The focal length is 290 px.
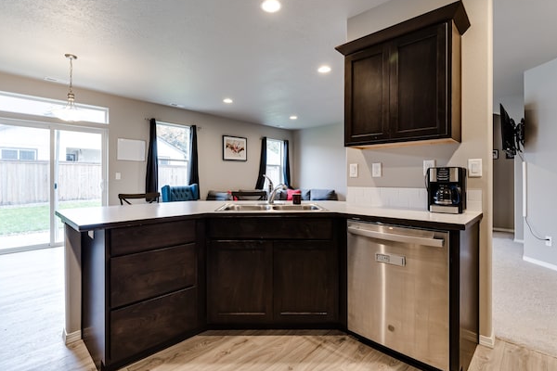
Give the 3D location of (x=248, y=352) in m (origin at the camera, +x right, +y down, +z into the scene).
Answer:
(-0.20, 1.08, 1.86)

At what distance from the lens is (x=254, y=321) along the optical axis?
2.09 meters

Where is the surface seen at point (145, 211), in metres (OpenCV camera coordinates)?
(-0.98, 0.19, 2.10)

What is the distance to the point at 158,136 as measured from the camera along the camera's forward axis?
5826 mm

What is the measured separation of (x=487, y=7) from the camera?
1.96m

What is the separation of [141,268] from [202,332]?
729 millimetres

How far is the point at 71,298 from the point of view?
1.93m

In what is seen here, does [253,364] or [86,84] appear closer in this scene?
[253,364]

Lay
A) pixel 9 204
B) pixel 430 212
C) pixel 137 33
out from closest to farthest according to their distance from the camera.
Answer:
pixel 430 212, pixel 137 33, pixel 9 204

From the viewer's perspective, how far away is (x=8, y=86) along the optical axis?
13.3 ft

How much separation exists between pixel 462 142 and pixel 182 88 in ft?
13.3

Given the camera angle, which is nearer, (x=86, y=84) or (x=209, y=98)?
(x=86, y=84)

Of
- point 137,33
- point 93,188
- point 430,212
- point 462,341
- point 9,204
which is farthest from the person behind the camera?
point 93,188

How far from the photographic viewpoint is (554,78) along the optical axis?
3641 mm

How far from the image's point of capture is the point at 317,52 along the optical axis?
3340mm

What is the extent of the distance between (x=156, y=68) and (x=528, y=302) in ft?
15.7

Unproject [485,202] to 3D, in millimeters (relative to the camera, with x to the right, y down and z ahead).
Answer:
(1379, 114, 1944)

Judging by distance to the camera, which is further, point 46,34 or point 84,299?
point 46,34

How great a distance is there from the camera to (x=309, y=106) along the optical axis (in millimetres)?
5843

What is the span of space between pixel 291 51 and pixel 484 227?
258cm

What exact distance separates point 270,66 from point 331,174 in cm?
452

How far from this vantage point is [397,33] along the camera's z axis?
2.01 meters

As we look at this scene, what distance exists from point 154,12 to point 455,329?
3192 millimetres
